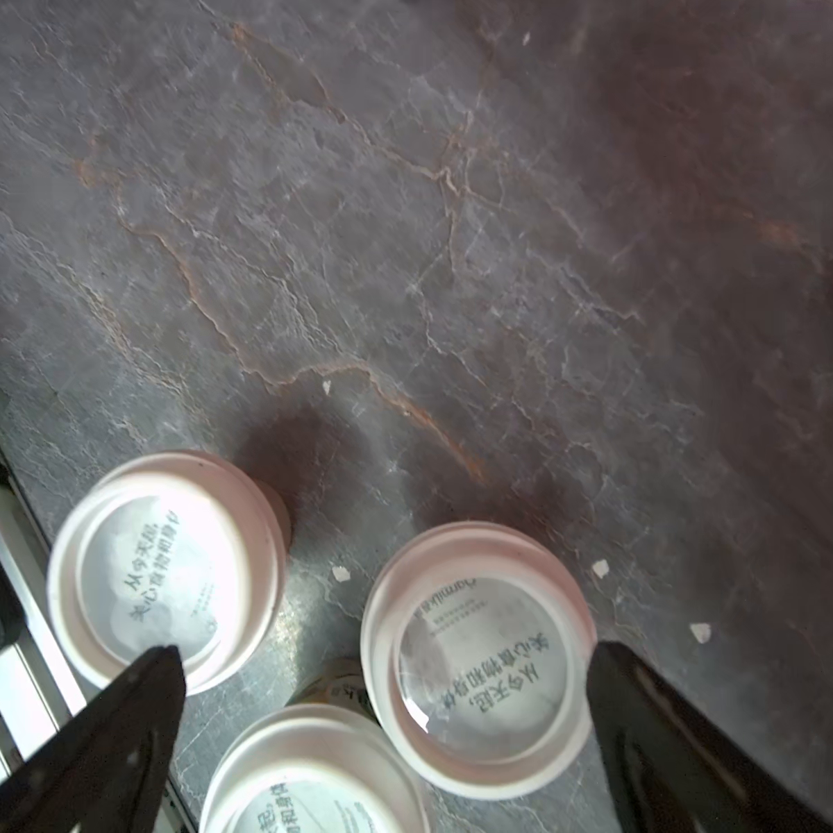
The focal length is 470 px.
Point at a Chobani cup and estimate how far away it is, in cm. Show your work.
Position in the image: (167, 557)
Endpoints: (50, 561), (283, 579)
Span in the image = √((283 - 50)² + (579 - 561)²) = 234 px
Real span ≈ 7.0 cm
Depth = focal length × real span / span in the image = 470 × 7.0 / 234 = 14.1 cm
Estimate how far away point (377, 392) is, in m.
0.22
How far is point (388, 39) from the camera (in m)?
0.23
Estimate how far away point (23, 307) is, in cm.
23.2
